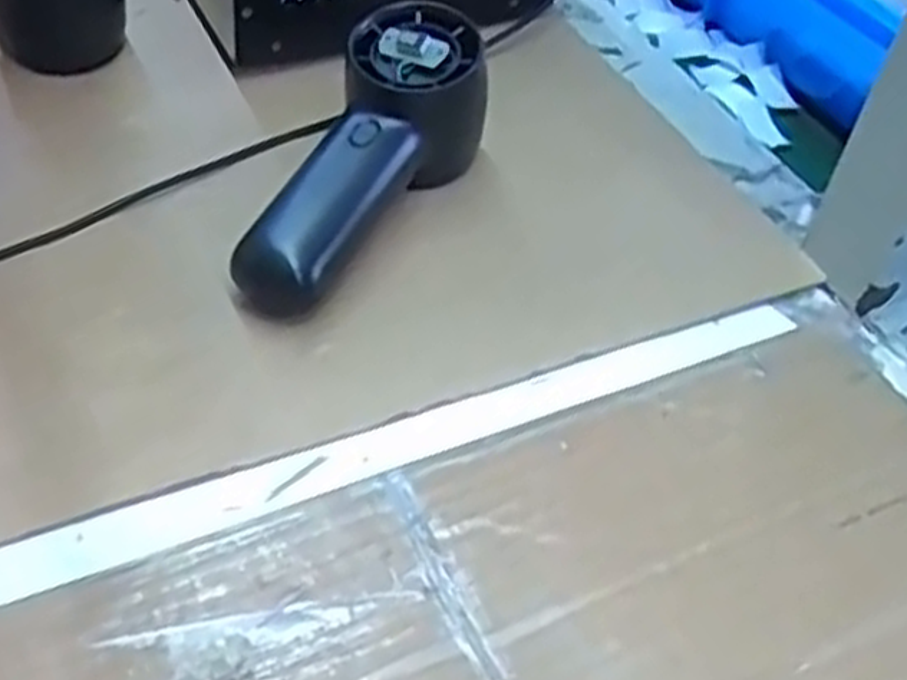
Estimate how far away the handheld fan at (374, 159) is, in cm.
45.9
